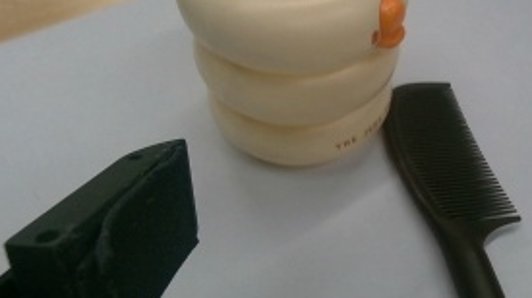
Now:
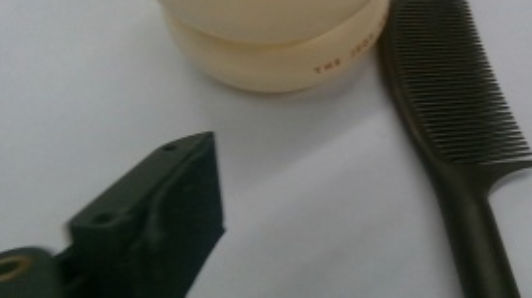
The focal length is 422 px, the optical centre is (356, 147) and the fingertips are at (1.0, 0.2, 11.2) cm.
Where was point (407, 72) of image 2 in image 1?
[408, 145]
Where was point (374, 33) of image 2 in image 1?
[381, 117]
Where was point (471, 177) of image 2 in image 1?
[468, 230]
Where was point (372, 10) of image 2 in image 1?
[380, 101]
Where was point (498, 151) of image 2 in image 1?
[488, 210]
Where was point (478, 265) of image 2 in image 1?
out of view
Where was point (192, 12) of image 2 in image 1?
[235, 97]
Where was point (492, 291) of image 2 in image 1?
out of view
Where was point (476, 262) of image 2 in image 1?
out of view
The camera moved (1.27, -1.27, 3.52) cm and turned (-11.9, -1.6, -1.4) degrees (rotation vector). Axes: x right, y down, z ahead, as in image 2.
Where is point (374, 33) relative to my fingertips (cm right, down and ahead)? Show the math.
Match in image 1: (381, 117)
Lens distortion: small
With the camera's turn undone = (381, 117) rotated by (11.9, 1.6, 1.4) degrees = (396, 27)
Shift in x = 396 − 374 = 22 px
Pixels from centre = 396 − 356 = 40 px
Depth = (focal length × move right − pixels from centre × move ahead) / shift = (422 × 1.27 − 40 × 3.52) / 22 = (535.94 − 140.8) / 22 = 395.14 / 22 = 18.0 cm
Right of the camera = (x − centre x) × depth / focal length = (374 − 356) × 18.0 / 422 = 0.8 cm
Down from the camera = (y − centre y) × depth / focal length = (33 − 147) × 18.0 / 422 = -4.9 cm
From the fingertips = (right, down, depth) − fingertips = (0.8, -4.9, 18.0) − (1.0, 0.2, 11.2) = (-0.2, -5.1, 6.8) cm
Between the fingers? no
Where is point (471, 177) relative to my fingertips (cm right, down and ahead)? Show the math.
Match in image 1: (468, 230)
Lens distortion: small
With the camera's turn undone = (468, 230) rotated by (11.9, 1.6, 1.4) degrees = (477, 144)
Shift in y = 144 − 177 = -33 px
Pixels from centre = 144 − 147 = -3 px
Depth = (focal length × move down − pixels from centre × move ahead) / shift = (422 × (-1.27) − (-3) × 3.52) / (-33) = (-535.94 − (-10.56)) / (-33) = -525.38 / (-33) = 15.9 cm
Right of the camera = (x − centre x) × depth / focal length = (471 − 356) × 15.9 / 422 = 4.3 cm
Down from the camera = (y − centre y) × depth / focal length = (177 − 147) × 15.9 / 422 = 1.1 cm
From the fingertips = (right, down, depth) − fingertips = (4.3, 1.1, 15.9) − (1.0, 0.2, 11.2) = (3.3, 0.9, 4.7) cm
Between the fingers? no
